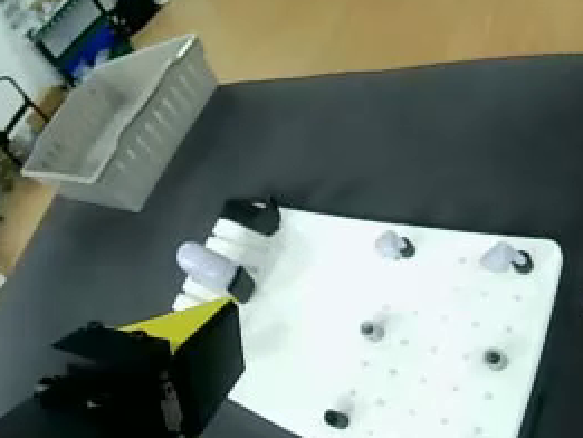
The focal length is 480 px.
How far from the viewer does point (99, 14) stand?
3.956 m

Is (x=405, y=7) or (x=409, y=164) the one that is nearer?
(x=409, y=164)

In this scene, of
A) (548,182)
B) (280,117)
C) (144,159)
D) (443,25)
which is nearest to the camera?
(548,182)

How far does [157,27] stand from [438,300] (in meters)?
4.187

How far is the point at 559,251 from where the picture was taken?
0.801 ft

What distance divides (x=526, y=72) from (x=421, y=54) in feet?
4.685

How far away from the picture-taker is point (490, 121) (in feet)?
1.103

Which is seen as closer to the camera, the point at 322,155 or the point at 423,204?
the point at 423,204

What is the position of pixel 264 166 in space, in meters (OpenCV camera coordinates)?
(-0.027, -0.051, 0.468)

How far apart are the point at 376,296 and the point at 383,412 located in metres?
0.079

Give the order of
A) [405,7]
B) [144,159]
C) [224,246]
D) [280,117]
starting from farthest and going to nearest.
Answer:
[405,7]
[144,159]
[280,117]
[224,246]

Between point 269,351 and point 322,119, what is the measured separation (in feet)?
0.770

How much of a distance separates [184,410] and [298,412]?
0.732 ft

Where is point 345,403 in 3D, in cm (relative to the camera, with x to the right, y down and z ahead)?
(2.7, 11.4, 27.7)

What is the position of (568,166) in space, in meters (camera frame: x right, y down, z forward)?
(0.183, -0.032, 0.276)

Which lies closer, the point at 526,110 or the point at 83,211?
the point at 526,110

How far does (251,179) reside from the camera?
0.468 m

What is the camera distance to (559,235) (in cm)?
25.6

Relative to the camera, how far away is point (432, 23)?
1716 mm

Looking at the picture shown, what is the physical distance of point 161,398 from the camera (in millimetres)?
83

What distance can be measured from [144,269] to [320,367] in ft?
0.868

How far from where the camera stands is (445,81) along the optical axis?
0.390m

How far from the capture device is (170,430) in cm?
8.3
